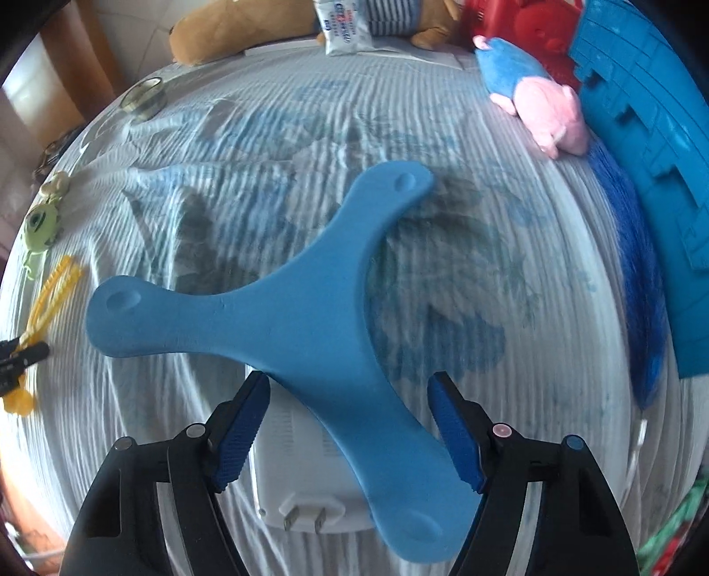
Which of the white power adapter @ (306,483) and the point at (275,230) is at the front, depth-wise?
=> the white power adapter @ (306,483)
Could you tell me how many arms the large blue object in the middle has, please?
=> It has three arms.
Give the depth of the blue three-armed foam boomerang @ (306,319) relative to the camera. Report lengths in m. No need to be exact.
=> 0.12 meters
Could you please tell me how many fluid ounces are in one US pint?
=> 16 US fluid ounces
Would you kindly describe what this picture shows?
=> A black gripper reaches toward a blue three-armed object resting over a white plug-in device on a pale cloth with blue patterning, with soft toys and other colourful items around the edges.
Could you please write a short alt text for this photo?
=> A blue three-armed object lies on a rumpled, patterned cloth in front of a black two-fingered gripper.
